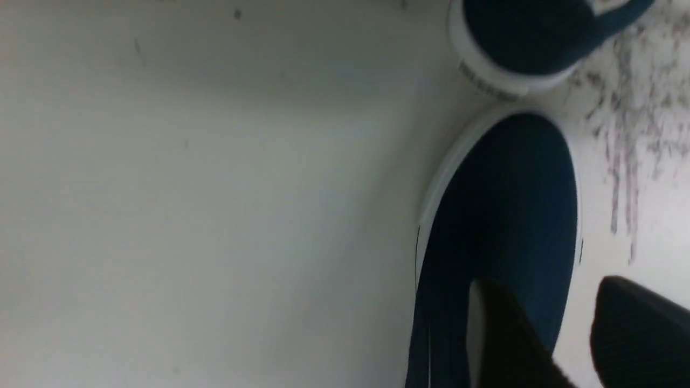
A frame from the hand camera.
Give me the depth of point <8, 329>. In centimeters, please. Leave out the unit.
30.6
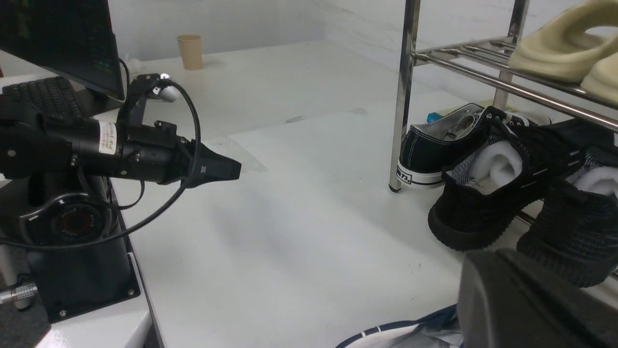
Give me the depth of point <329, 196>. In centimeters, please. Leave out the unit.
70.8
